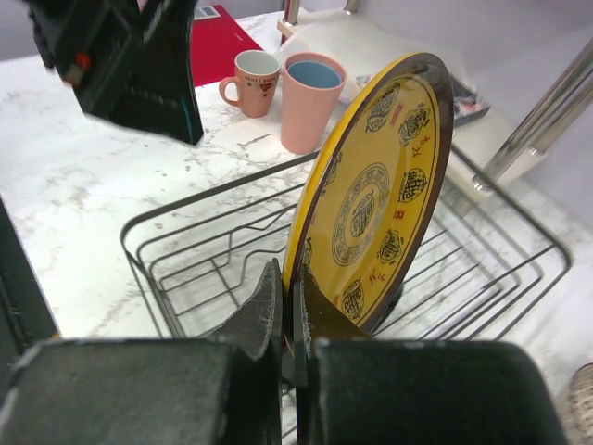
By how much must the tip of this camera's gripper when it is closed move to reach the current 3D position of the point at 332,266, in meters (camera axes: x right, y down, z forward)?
(0.020, 0.000, 0.029)

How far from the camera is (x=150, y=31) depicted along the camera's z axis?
0.180 meters

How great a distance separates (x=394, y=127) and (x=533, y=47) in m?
0.529

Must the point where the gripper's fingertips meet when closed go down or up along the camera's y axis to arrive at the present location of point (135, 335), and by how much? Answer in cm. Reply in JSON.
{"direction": "down", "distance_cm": 9.5}

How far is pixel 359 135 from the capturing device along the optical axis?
0.508 feet

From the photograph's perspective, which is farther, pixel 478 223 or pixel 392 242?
pixel 478 223

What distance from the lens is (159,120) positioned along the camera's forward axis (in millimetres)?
227

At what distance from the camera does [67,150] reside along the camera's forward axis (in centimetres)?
49.8

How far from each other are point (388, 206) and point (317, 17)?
2.087 feet

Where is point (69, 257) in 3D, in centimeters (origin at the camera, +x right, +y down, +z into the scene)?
(-25.7, 3.9, 41.0)

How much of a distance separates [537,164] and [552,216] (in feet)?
0.294

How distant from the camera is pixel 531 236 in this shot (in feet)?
1.808

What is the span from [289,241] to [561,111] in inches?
22.58

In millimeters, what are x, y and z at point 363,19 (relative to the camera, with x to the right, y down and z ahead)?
(140, -414, 732)

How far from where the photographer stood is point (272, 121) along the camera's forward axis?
1.979ft

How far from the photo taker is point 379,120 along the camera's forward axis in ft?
0.528

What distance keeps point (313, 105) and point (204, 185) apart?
0.605 feet

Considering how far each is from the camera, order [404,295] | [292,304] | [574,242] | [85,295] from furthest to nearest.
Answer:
[574,242] → [404,295] → [85,295] → [292,304]

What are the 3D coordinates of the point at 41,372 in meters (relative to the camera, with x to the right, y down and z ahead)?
(-0.023, 0.014, 0.033)

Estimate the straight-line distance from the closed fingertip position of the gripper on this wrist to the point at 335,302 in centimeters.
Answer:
5.3

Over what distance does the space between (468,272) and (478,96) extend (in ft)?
0.983

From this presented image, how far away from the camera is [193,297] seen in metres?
0.407

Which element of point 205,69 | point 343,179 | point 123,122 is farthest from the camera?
point 205,69

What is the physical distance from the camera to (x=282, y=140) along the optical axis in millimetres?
568

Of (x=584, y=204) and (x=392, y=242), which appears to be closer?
(x=392, y=242)

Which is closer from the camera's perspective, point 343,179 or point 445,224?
point 343,179

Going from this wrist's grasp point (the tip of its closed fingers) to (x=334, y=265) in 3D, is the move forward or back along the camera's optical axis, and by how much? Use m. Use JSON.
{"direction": "forward", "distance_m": 0.031}
